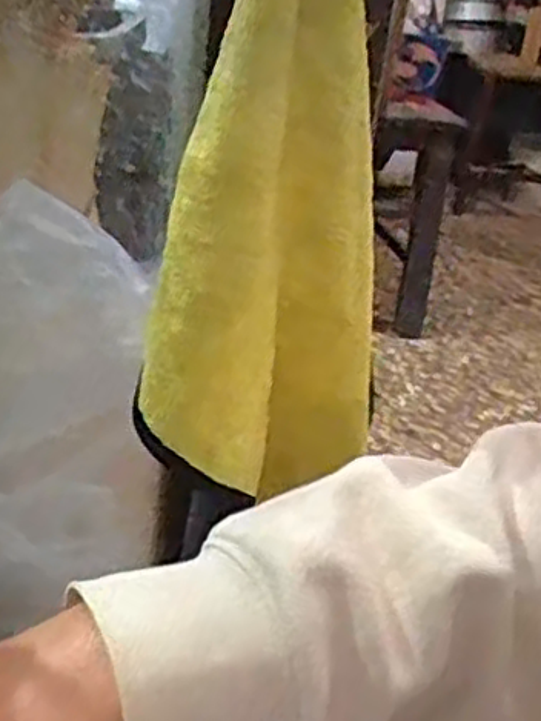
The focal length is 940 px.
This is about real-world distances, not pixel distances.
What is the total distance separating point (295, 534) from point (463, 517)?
0.070m

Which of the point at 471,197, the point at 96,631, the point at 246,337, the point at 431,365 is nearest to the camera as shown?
the point at 96,631

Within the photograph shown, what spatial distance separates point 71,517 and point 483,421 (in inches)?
47.27

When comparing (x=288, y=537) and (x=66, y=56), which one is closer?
(x=288, y=537)

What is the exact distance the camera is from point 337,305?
0.445 m

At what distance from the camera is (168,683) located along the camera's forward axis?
30.5 centimetres

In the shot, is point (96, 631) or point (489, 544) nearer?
point (96, 631)

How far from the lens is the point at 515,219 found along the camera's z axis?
8.294ft

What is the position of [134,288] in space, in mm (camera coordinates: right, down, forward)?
(-75, -40, 516)

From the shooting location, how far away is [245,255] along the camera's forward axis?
39.0 centimetres

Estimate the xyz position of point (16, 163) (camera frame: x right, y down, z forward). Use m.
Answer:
(-0.154, -0.119, 0.556)

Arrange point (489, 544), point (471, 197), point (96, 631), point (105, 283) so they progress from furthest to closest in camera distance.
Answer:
point (471, 197), point (105, 283), point (489, 544), point (96, 631)

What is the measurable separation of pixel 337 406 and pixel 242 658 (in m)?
0.170

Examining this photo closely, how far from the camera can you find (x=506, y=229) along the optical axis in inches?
97.67

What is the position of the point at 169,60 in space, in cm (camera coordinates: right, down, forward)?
(-4.7, -14.0, 42.9)

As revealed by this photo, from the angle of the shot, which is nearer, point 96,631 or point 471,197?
point 96,631

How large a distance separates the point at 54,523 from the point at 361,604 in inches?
12.93

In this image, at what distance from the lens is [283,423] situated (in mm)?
453

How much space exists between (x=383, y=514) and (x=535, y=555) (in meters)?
0.059

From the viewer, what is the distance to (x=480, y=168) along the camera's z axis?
2390 mm

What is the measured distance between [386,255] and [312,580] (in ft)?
5.797

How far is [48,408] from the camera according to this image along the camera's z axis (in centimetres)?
55.6

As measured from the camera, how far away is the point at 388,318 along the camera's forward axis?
2022mm
